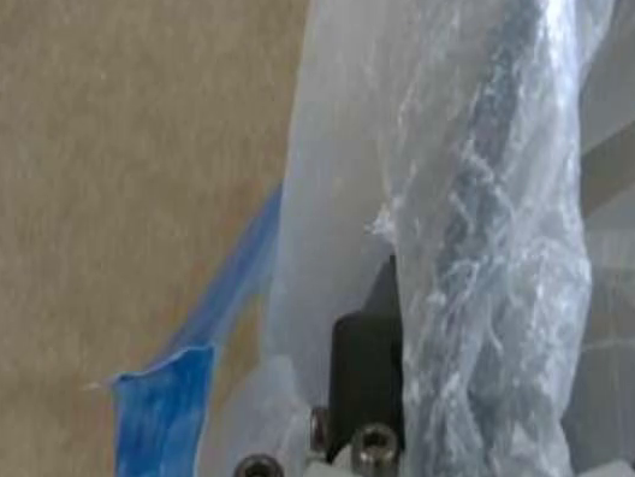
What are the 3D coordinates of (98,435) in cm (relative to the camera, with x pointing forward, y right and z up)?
(45.4, -16.9, -11.4)

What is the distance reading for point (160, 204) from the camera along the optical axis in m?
0.49

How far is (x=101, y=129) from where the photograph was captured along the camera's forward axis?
49.4 centimetres

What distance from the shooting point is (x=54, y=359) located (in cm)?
45.9

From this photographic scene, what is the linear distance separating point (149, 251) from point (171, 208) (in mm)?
31

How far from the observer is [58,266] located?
464mm

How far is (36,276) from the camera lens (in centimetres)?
46.3

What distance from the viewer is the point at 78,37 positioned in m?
0.51

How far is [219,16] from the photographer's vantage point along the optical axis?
54.5cm

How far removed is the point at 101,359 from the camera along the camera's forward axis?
18.10 inches

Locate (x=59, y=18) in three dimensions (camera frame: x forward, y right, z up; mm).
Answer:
(513, -213, 135)

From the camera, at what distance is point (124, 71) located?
511 mm

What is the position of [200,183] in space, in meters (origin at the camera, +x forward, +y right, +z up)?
(0.499, -0.096, 0.033)

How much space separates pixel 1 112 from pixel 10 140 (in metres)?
0.02
